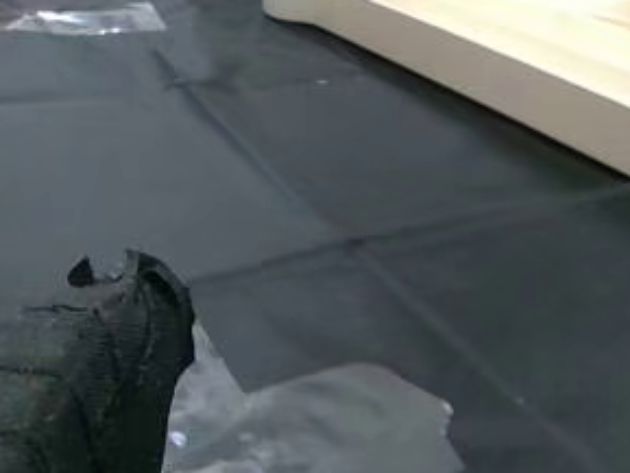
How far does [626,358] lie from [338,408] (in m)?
0.089

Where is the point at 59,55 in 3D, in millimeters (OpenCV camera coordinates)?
(-126, -90, 454)

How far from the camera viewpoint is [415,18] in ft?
1.488

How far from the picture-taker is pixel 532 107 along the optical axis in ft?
1.321

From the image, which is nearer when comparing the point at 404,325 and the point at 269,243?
the point at 404,325

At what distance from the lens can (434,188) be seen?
349 mm

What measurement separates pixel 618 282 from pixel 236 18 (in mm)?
311

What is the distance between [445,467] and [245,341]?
0.233 feet

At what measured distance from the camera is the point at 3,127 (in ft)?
1.237

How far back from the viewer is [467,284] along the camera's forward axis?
0.288 metres

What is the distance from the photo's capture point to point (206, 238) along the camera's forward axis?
0.306m

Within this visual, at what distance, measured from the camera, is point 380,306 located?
27.5cm

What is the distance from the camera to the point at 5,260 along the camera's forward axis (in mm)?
291

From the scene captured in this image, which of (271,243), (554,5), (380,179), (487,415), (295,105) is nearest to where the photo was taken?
(487,415)

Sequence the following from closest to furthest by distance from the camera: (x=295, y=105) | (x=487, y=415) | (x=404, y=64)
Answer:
(x=487, y=415)
(x=295, y=105)
(x=404, y=64)

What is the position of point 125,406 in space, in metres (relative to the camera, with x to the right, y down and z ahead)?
(-0.017, 0.016, 0.085)

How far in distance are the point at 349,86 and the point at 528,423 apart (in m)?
0.248

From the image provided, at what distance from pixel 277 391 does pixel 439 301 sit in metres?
0.067

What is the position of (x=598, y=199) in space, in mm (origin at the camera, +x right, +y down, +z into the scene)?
(114, -15, 350)

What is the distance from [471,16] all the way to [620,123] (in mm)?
136

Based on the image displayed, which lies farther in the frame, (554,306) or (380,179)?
(380,179)

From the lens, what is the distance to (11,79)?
1.385 ft

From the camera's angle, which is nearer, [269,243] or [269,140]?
[269,243]
